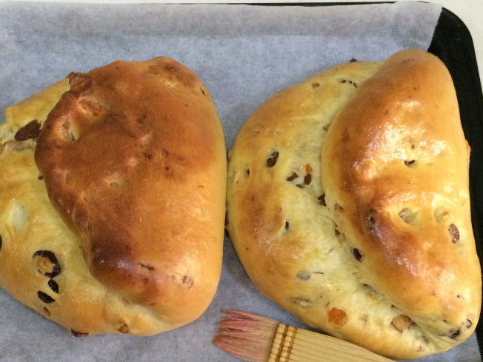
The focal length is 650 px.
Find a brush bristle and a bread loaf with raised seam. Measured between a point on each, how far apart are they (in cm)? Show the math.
Brush bristle: pixel (246, 336), depth ≈ 44.5 cm
Bread loaf with raised seam: pixel (362, 205), depth ≈ 38.9 cm
Offset across the image ≈ 11.3 cm
Depth offset = 44.5 - 38.9 = 5.6 cm
Total distance = √(offset across the image² + depth offset²) = √(11.3² + 5.6²) = 12.6 cm
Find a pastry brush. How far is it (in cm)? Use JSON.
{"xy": [328, 359], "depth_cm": 42.1}
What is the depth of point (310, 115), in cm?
44.2
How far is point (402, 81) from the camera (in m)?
0.422
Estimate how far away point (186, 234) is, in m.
0.400
